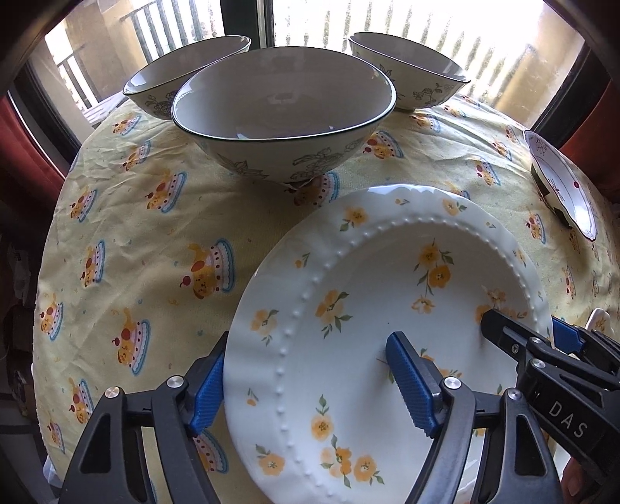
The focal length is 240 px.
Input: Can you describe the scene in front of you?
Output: A table covered with a pale yellow cloth printed with cartoon figures stands by a bright window with a railing outside. A white plate with orange-yellow flowers is between the black and blue gripper fingers, and three white bowls with dark rims sit farther back. Another dish is near the right edge of the table.
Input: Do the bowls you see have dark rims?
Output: Yes, the bowls have thin dark rims.
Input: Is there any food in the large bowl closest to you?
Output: No, the closest large bowl looks empty.
Input: How far is the flowered plate located at x=388, y=290 to pixel x=446, y=243 (centimeters)? Just the number.
Output: 4.6
